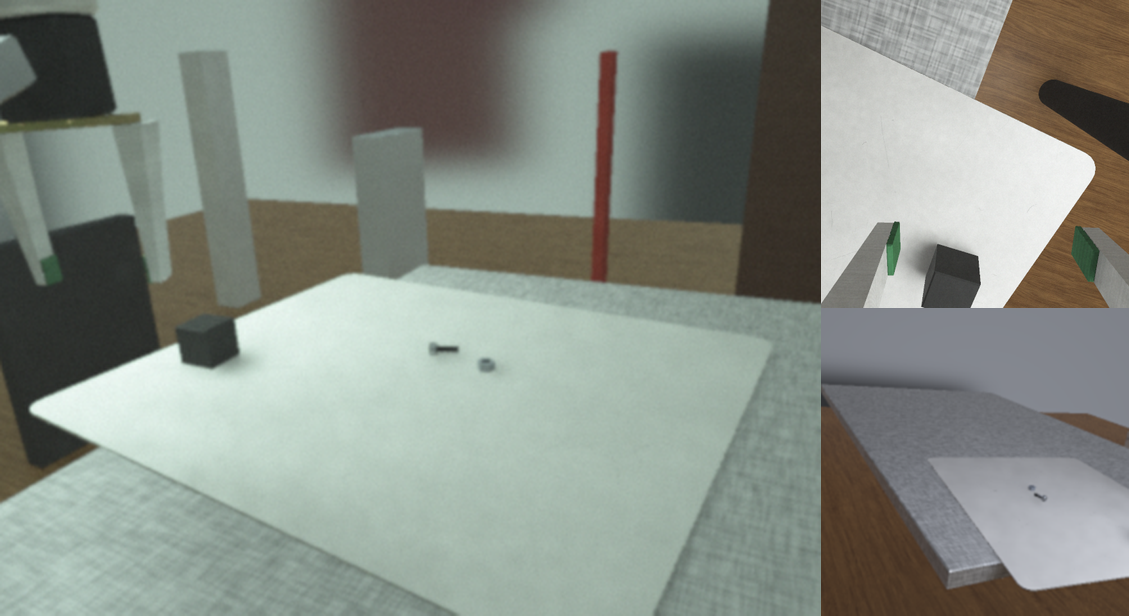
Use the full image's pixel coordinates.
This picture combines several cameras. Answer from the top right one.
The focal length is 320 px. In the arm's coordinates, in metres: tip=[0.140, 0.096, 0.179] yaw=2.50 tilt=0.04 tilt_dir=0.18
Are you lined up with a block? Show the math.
Block: pixel (951, 279)
Going straight down, the gripper lands at: (975, 160)
Offset right in the image ≈ -0.014 m
Offset up in the image ≈ -0.078 m
Image right, in the arm's axes = (cos(yaw), sin(yaw)) = (cos(2.50), sin(2.50)) = (-0.801, 0.598)
Image up, in the arm's axes = (-sin(yaw), cos(yaw)) = (-0.598, -0.801)
Move = offset right × image right + offset up × image up = -0.014 × (-0.801, 0.598) + (-0.078) × (-0.598, -0.801) = (0.058, 0.054) m
New position = tip + move = (0.140, 0.096) + (0.058, 0.054) = (0.198, 0.150) m
Distance to move = √(0.058² + 0.054²) = 0.079 m
Lined up (within 0.02 m)? 0.079 ≥ 0.02, so no
